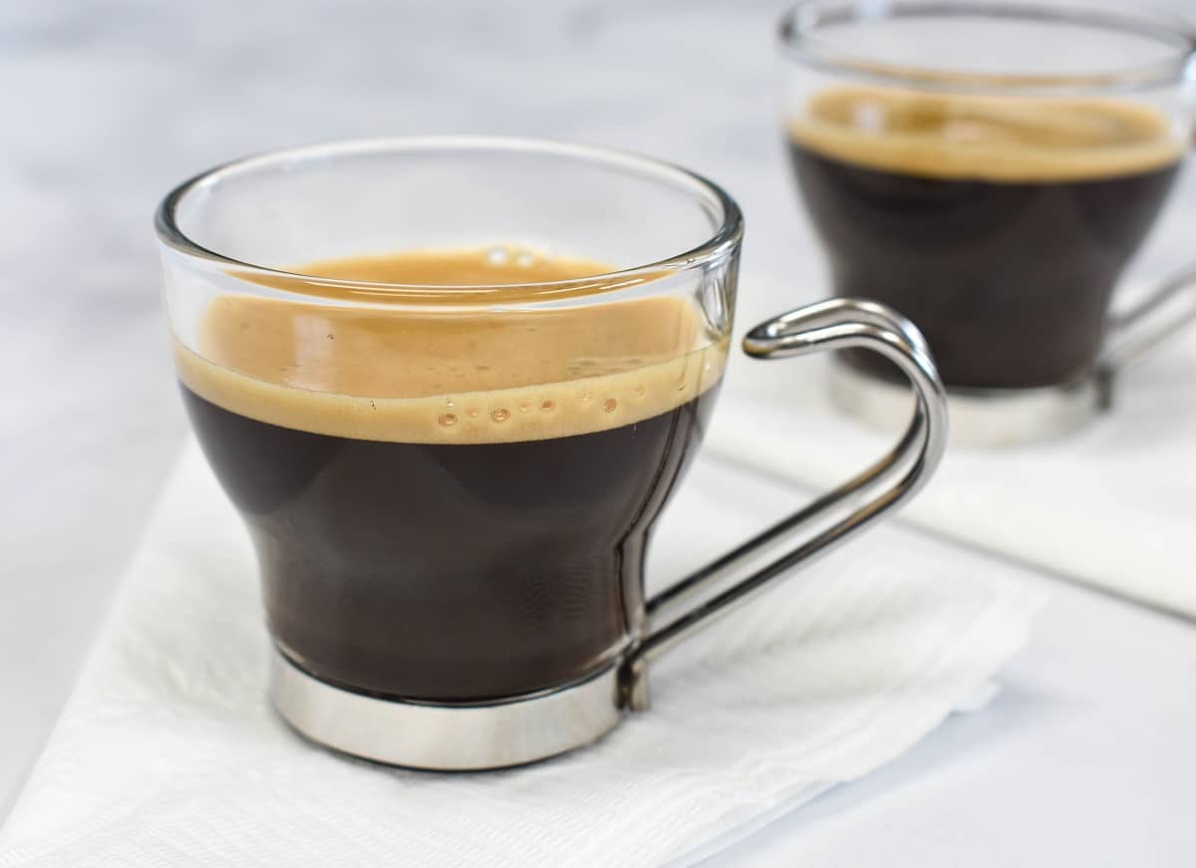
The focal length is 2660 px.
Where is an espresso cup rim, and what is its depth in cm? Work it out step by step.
Position in the image: (460, 144)
Edge pixels: (154, 215), (743, 220)
Apparent size = sqrt((743 - 154)^2 + (220 - 215)^2) = 589 px
True size: about 6.9 cm
Distance from the camera = focal length * true size / apparent size = 2660 * 6.9 / 589 = 31.2 cm
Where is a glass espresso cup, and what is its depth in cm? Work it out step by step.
Position in the image: (479, 425)
Edge pixels: (162, 215), (743, 598)
Apparent size = sqrt((743 - 162)^2 + (598 - 215)^2) = 696 px
True size: about 7.9 cm
Distance from the camera = focal length * true size / apparent size = 2660 * 7.9 / 696 = 30.2 cm
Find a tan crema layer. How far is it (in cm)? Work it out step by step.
Position in the image: (452, 358)
Edge pixels: (174, 353), (725, 358)
Apparent size = sqrt((725 - 174)^2 + (358 - 353)^2) = 551 px
True size: about 6.0 cm
Distance from the camera = focal length * true size / apparent size = 2660 * 6.0 / 551 = 29.0 cm
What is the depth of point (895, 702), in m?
0.324
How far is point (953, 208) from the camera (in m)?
0.405
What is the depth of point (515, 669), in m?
0.307
